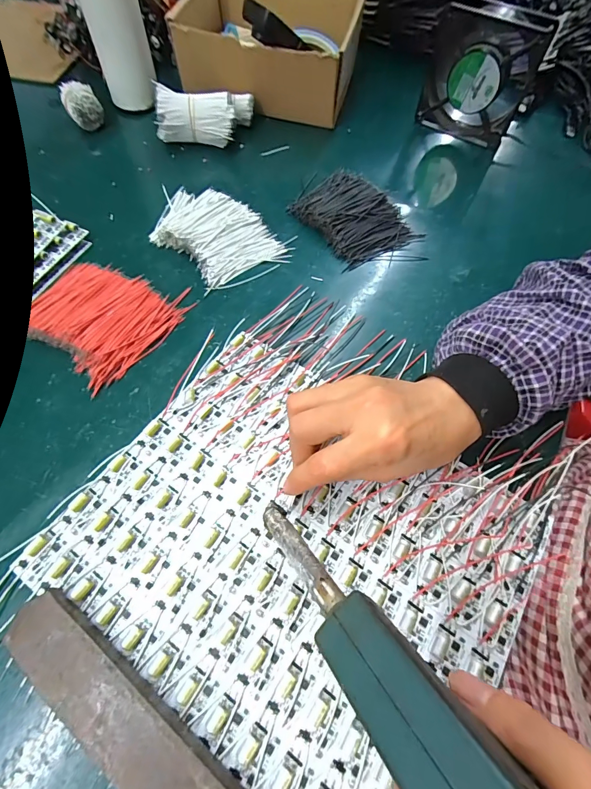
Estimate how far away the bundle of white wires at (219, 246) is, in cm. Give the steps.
Edges: (180, 188), (267, 262)
Actual size ≈ 12.2 cm
Size in pixels = √((267 - 180)² + (262 - 188)²) = 114 px
Focal length ≈ 370 px
Depth = focal length · actual size / size in pixels = 370 · 12.2 / 114 = 39.6 cm
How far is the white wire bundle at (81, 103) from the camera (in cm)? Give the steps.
Edges: (67, 81), (97, 131)
Actual size ≈ 7.6 cm
Size in pixels = √((97 - 67)² + (131 - 81)²) = 58 px
Depth = focal length · actual size / size in pixels = 370 · 7.6 / 58 = 48.5 cm
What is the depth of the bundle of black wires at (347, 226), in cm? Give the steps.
Edges: (288, 210), (423, 237)
Actual size ≈ 15.4 cm
Size in pixels = √((423 - 288)² + (237 - 210)²) = 138 px
Depth = focal length · actual size / size in pixels = 370 · 15.4 / 138 = 41.3 cm
